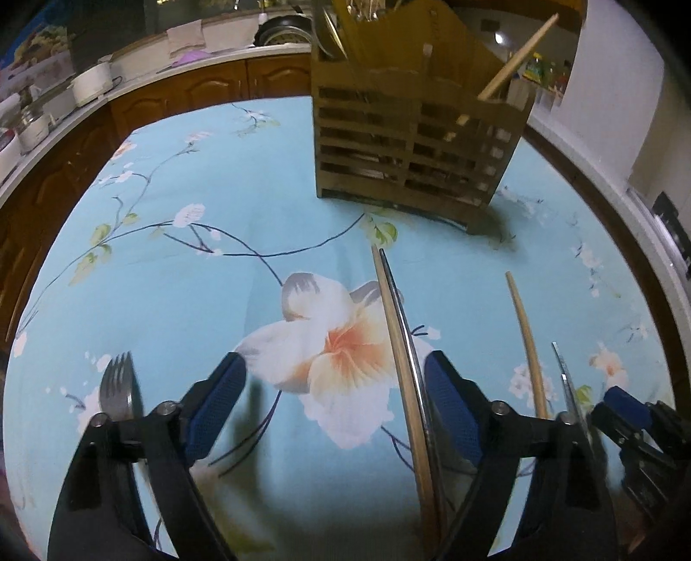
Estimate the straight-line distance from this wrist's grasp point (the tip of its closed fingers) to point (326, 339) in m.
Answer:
0.017

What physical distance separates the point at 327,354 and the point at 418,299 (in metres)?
0.068

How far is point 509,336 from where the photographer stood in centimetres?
14.9

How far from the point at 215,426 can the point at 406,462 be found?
0.303 feet

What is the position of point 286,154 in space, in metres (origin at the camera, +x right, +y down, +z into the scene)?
(-0.050, -0.139, 0.260)

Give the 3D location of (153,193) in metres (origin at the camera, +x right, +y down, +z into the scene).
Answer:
(-0.189, -0.095, 0.222)

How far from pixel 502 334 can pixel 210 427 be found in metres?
0.173

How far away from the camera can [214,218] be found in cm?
20.0

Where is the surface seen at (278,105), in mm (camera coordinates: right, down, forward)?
(-89, -289, 358)

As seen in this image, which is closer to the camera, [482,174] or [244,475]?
[244,475]

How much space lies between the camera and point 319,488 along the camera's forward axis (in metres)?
0.100

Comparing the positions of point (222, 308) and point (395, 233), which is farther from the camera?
point (395, 233)

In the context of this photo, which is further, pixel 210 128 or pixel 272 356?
pixel 210 128

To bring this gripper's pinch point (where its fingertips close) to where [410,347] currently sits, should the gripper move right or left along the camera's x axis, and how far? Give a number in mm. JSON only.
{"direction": "right", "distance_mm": 45}

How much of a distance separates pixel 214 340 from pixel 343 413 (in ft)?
0.271

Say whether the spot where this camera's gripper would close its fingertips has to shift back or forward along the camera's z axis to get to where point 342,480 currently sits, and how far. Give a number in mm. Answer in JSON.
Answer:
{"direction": "back", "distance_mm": 27}

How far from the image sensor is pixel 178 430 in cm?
6.4

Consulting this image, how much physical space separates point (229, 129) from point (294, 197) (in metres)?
0.202

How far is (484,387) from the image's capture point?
0.130 metres

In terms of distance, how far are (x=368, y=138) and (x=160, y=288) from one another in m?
0.180

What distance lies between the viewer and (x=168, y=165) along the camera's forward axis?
25.6cm

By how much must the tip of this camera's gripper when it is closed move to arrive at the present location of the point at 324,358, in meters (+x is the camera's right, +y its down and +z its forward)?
(-0.004, 0.006, 0.010)

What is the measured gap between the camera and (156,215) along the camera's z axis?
202 mm

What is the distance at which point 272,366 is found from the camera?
0.136 meters

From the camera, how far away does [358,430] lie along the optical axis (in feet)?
0.389

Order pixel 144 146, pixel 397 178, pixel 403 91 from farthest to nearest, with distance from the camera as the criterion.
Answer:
pixel 144 146, pixel 397 178, pixel 403 91

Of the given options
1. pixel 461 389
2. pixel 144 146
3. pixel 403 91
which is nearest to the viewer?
pixel 461 389
